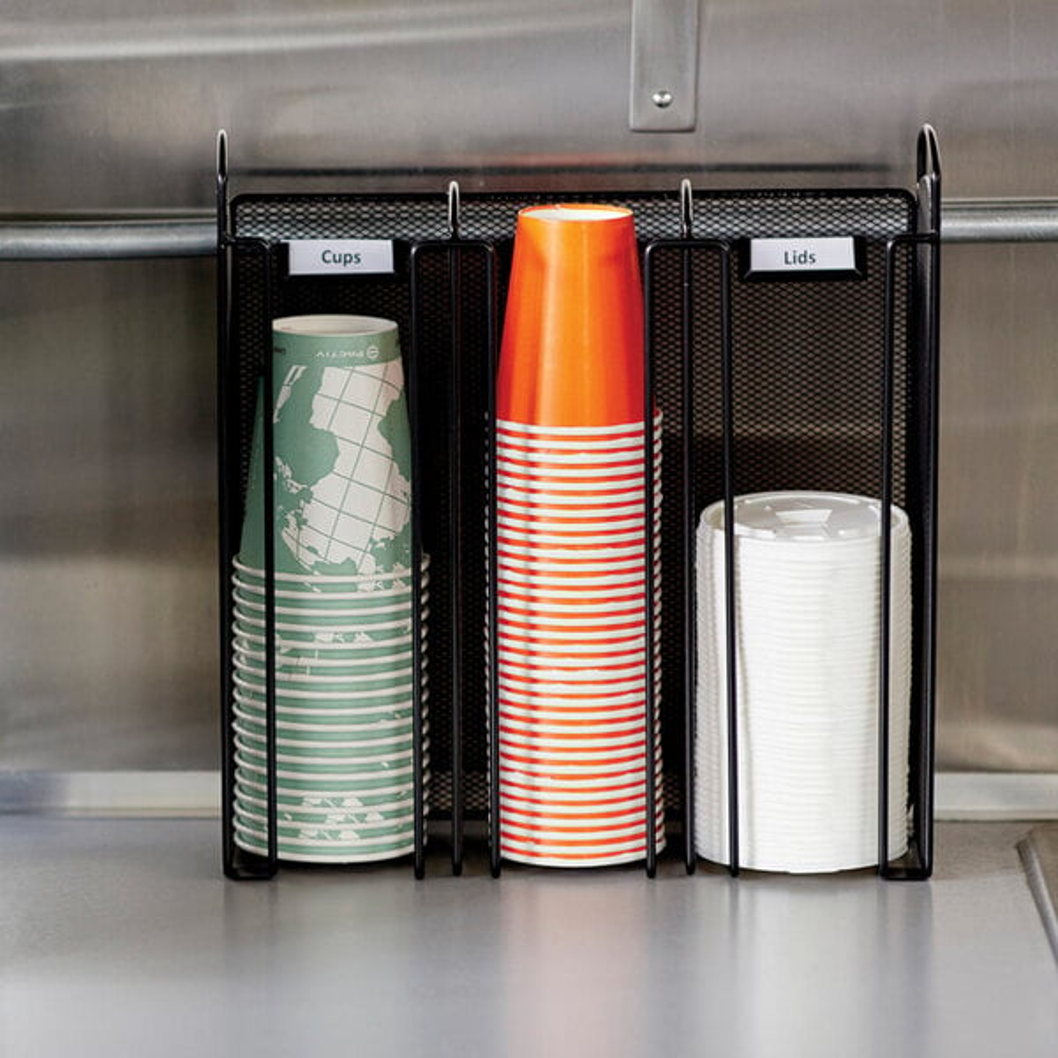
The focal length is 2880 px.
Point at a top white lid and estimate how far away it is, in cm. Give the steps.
Location: (804, 515)
Edge pixels: (702, 515), (907, 517)
Size in the image = sqrt((907 - 702)**2 + (517 - 515)**2) = 205 px
True size ~ 10.7 cm
Distance = focal length * true size / size in the image = 2880 * 10.7 / 205 = 150.3 cm
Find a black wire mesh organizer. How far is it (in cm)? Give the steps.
Location: (715, 439)
Edge pixels: (223, 466), (937, 413)
Size in the image = sqrt((937 - 223)**2 + (466 - 413)**2) = 716 px
True size ~ 38.6 cm
Distance = focal length * true size / size in the image = 2880 * 38.6 / 716 = 155.3 cm
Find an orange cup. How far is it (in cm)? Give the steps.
Location: (573, 320)
Edge pixels: (568, 425), (579, 205)
Size in the image = sqrt((579 - 568)**2 + (425 - 205)**2) = 220 px
True size ~ 11.1 cm
Distance = focal length * true size / size in the image = 2880 * 11.1 / 220 = 145.3 cm
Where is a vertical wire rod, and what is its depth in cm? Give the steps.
Location: (418, 551)
Edge pixels: (418, 244), (418, 873)
Size in the image = 873 - 244 = 629 px
True size ~ 32.1 cm
Distance = focal length * true size / size in the image = 2880 * 32.1 / 629 = 147.0 cm
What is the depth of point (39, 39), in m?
1.563
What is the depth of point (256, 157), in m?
1.565
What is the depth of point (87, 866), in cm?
152.7
